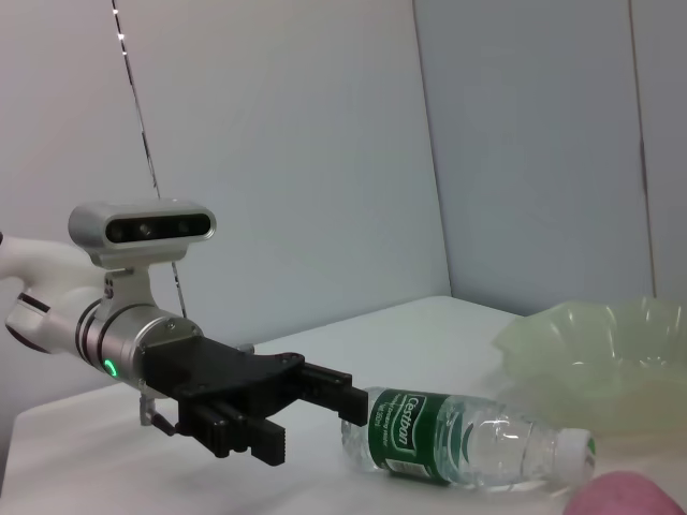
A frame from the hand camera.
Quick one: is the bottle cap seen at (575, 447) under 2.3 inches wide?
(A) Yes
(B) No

(A)

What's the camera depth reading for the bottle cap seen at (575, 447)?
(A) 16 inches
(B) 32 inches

(A)

